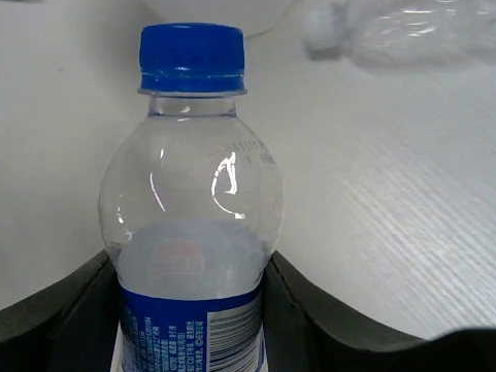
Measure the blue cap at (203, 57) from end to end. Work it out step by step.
Real size ≈ 2.9 cm
Edges: (139, 57), (243, 57)
Apparent size = 243 - 139 = 104 px
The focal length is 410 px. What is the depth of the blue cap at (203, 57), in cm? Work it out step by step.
Distance from the camera = focal length · real size / apparent size = 410 · 2.9 / 104 = 11.4 cm
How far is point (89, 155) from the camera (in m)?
0.417
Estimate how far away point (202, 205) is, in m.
0.108
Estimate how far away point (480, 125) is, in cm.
27.0
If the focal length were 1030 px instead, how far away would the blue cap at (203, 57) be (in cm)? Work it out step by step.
Distance from the camera = focal length · real size / apparent size = 1030 · 2.9 / 104 = 28.7 cm
